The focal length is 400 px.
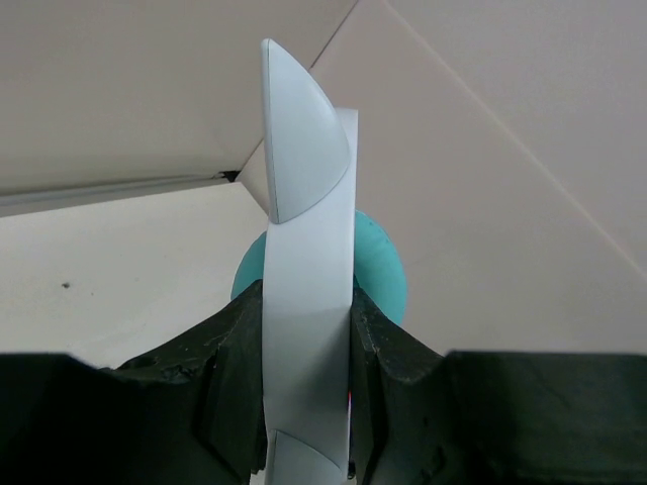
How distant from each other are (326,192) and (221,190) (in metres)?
0.907

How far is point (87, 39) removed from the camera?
527mm

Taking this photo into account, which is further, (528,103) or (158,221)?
(158,221)

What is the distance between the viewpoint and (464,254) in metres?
0.820

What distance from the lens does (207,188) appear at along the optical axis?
0.967m

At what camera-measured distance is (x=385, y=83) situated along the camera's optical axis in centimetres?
82.2

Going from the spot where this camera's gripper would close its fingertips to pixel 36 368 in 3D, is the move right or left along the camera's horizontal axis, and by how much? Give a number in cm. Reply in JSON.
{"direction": "left", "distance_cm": 1.8}

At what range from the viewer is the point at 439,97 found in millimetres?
774

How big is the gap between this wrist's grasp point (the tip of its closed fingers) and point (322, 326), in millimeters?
31

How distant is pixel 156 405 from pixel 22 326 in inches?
24.80

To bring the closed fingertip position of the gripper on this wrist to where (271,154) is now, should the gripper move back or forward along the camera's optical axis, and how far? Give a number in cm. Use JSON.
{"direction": "back", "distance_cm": 2.1}

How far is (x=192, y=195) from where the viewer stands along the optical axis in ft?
3.009

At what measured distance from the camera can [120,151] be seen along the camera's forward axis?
741 mm

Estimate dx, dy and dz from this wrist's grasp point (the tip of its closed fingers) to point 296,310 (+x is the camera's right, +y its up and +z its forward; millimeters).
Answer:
(-2, -3, -28)

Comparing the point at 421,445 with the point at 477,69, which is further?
the point at 477,69

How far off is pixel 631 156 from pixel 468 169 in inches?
10.10

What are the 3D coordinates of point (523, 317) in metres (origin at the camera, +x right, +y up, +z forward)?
(0.398, -0.143, 0.787)

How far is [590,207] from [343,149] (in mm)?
717

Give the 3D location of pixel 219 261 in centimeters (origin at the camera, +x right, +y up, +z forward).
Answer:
(-22.0, -3.2, 84.3)

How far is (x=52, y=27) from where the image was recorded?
0.485 m

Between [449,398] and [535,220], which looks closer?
[449,398]

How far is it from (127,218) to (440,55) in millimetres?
676

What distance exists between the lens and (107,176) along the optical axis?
2.549 ft

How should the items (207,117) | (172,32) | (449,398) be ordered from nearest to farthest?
(449,398) < (172,32) < (207,117)

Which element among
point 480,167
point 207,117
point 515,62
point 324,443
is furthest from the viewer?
point 207,117

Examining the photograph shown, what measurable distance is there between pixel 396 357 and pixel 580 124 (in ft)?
2.479

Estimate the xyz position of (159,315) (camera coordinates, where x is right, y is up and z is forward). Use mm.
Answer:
(-281, -119, 675)
